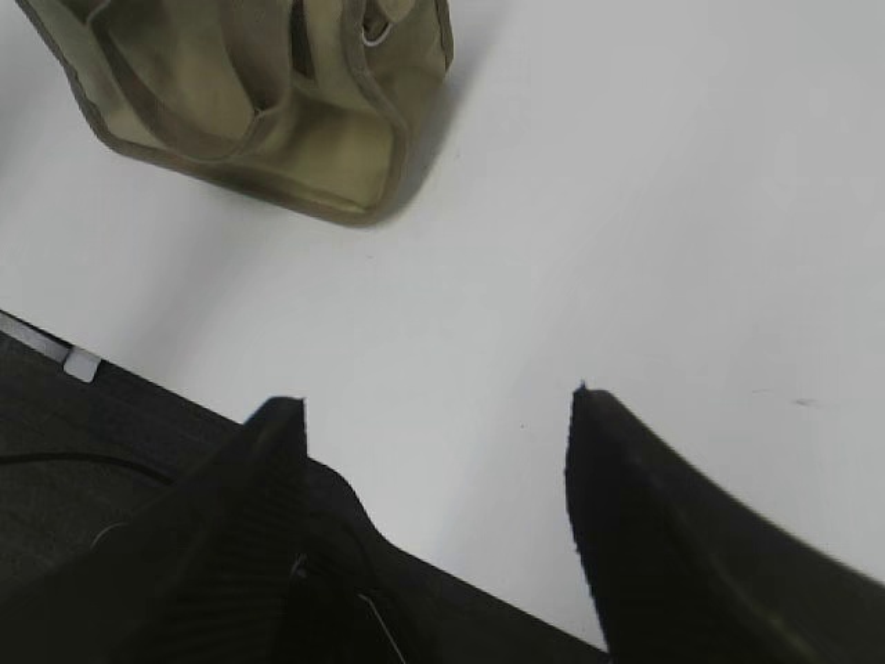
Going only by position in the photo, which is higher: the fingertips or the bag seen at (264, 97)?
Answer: the bag seen at (264, 97)
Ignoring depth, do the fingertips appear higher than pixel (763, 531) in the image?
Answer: yes
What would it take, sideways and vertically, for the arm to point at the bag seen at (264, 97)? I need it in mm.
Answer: left by 96 millimetres, up by 19 millimetres
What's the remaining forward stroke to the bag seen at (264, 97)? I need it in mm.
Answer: 319 millimetres
